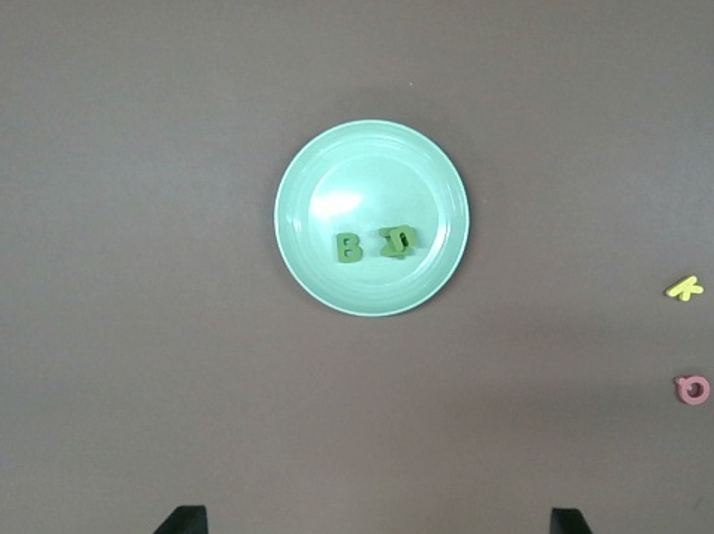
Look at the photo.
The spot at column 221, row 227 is 0 mm above the table.
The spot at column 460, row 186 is 27 mm above the table.
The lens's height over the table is 630 mm.
